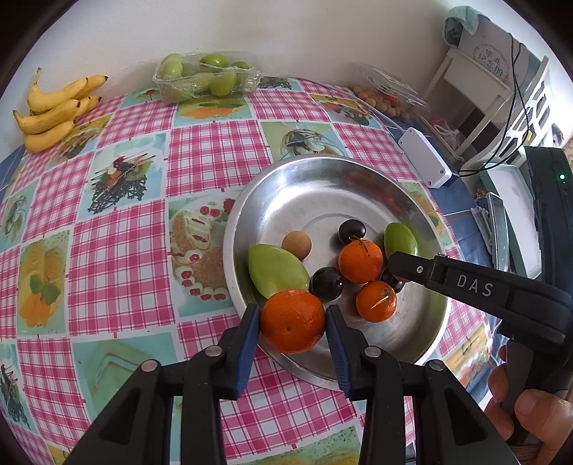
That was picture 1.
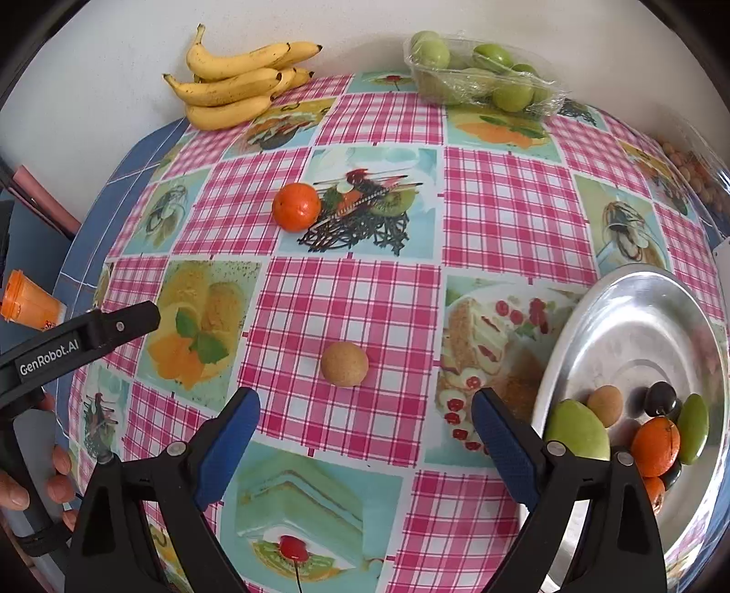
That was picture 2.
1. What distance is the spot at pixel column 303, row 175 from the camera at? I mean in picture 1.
Roughly 0.224 m.
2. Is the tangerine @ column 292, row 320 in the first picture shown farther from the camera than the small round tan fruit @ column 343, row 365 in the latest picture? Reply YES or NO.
NO.
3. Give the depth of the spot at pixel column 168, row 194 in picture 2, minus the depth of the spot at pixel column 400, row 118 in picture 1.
-0.144 m.
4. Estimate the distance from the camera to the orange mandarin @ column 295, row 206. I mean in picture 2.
Roughly 0.180 m.
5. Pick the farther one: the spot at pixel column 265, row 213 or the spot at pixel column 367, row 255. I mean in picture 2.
The spot at pixel column 265, row 213.
